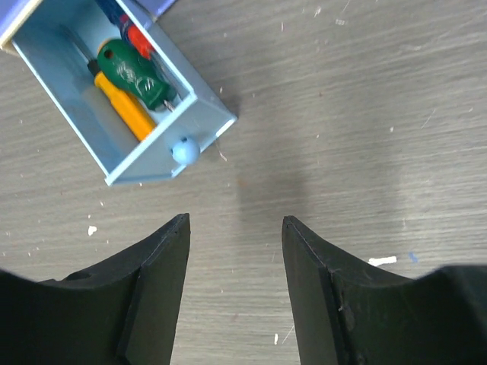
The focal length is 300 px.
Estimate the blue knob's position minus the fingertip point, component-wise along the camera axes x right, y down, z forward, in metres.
-0.032, -0.040, 0.043
